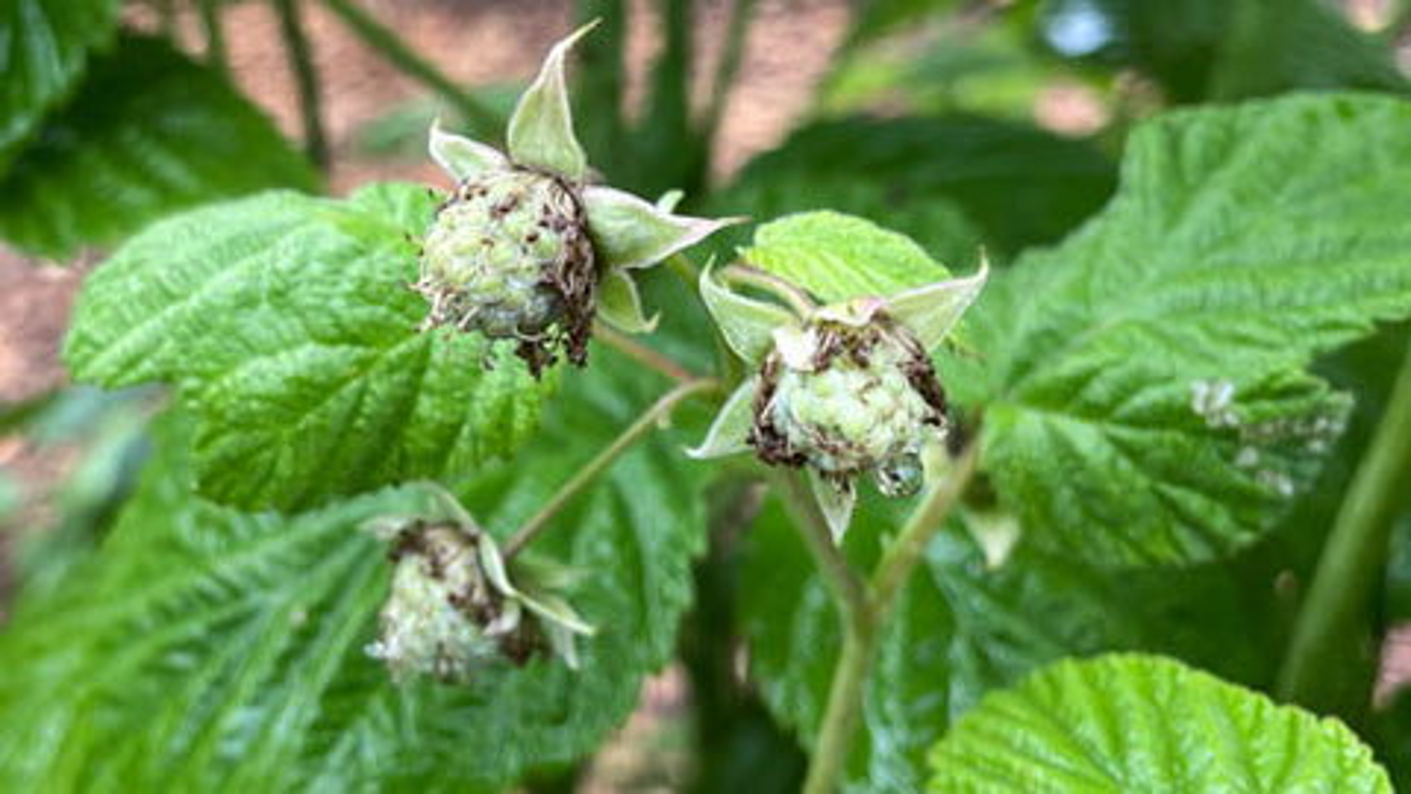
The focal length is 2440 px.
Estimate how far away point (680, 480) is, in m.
0.228
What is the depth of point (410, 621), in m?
0.185
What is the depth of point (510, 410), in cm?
18.3
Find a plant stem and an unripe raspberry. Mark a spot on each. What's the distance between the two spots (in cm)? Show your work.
Plant stem: pixel (604, 463), depth ≈ 18.2 cm
Unripe raspberry: pixel (512, 263), depth ≈ 15.6 cm
Offset in the image plane ≈ 1.4 cm
Depth offset = 18.2 - 15.6 = 2.6 cm
Distance = sqrt(offset in the image plane^2 + depth offset^2) = sqrt(1.4^2 + 2.6^2) = 3.0 cm
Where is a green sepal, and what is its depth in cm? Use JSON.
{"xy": [639, 227], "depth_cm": 16.0}
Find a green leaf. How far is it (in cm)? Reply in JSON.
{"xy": [301, 345], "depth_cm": 18.2}
